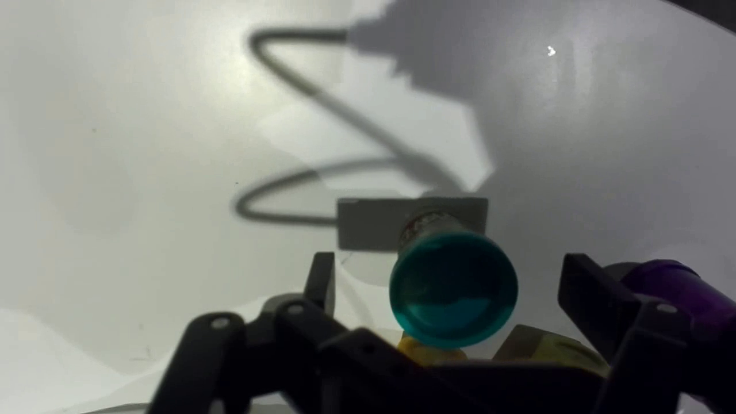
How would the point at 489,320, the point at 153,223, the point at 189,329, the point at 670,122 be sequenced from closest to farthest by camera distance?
1. the point at 189,329
2. the point at 489,320
3. the point at 670,122
4. the point at 153,223

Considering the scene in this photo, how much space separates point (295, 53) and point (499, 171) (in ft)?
0.358

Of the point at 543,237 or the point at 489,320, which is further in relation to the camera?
the point at 543,237

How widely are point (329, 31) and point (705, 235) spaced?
8.30 inches

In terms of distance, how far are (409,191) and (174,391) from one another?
14.4cm

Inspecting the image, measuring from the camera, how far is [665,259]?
0.721 feet

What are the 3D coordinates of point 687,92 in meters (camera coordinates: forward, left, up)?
(0.189, -0.142, 0.052)

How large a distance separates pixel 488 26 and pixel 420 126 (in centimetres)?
5.0

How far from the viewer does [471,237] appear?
0.534 feet

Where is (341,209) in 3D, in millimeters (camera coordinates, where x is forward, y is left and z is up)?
(212, 14, 0)

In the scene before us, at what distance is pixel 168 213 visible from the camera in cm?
21.4

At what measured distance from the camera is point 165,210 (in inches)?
8.40

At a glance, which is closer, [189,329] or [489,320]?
[189,329]

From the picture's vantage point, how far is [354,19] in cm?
17.9

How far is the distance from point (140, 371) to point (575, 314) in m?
0.239

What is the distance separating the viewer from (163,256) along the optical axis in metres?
0.223

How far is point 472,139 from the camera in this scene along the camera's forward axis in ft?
0.649

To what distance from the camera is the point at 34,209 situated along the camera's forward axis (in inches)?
8.42

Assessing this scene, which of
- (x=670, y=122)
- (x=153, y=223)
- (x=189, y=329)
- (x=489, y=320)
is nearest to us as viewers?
(x=189, y=329)

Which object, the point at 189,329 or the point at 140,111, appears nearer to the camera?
the point at 189,329

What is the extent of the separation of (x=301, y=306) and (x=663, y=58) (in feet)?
0.610

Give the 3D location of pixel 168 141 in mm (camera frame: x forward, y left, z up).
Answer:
(200, 95, 32)

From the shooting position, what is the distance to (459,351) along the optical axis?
0.773 ft
